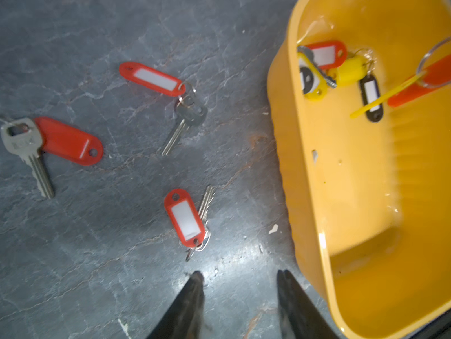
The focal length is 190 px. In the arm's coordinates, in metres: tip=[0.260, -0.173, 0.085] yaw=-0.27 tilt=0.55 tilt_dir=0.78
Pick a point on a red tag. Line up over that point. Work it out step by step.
Red tag: pixel (136, 72)
Spot straight below the gripper: (215, 230)
Offset right in the picture ≈ -0.063 m
Offset up in the picture ≈ 0.122 m
Picture right, in the arm's axes = (cos(yaw), sin(yaw)) = (cos(-0.27), sin(-0.27)) = (0.964, -0.267)
Picture up, in the arm's axes = (-sin(yaw), cos(yaw)) = (0.267, 0.964)
Move = offset right × picture right + offset up × picture up = -0.063 × (0.964, -0.267) + 0.122 × (0.267, 0.964) = (-0.028, 0.134) m
New position = tip + move = (0.260, -0.173) + (-0.028, 0.134) = (0.232, -0.039) m
Length of the move = √((-0.028)² + 0.134²) = 0.137 m
Lined up already (within 0.02 m)? 0.137 ≥ 0.02, so no
